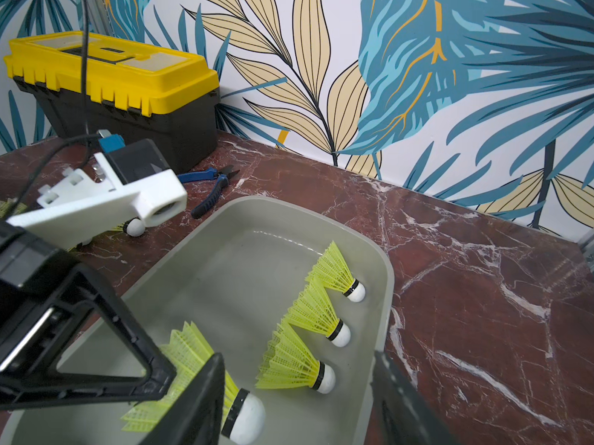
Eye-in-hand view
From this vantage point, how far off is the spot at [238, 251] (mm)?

The spot at [238, 251] sits about 396 mm away.

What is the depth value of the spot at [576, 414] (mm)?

Estimated at 284 mm.

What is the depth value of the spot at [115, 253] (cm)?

About 37.9 cm from the camera.

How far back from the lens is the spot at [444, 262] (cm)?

42.1 cm from the camera.

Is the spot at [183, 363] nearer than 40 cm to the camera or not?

Yes.

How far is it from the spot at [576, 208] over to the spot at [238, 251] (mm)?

I get 640 mm.

